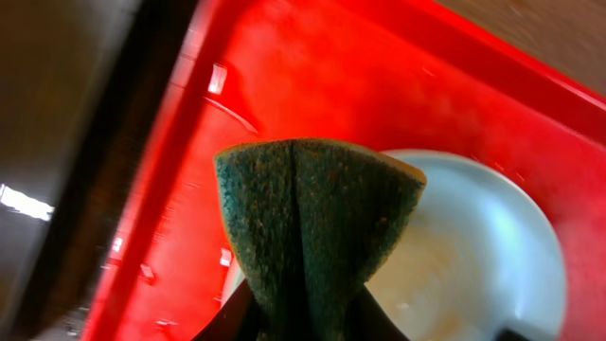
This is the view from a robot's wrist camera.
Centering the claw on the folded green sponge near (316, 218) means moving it 0.4 centimeters to the right and 3.4 centimeters up.
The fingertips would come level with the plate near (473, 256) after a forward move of 7.0 centimeters.
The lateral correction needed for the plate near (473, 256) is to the right.
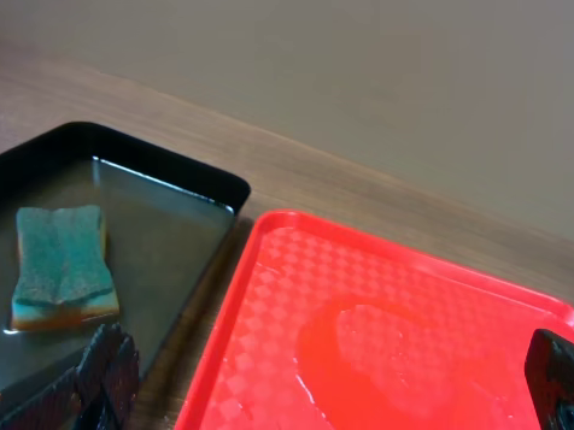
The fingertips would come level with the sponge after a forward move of 14.5 centimeters.
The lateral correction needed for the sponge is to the left.
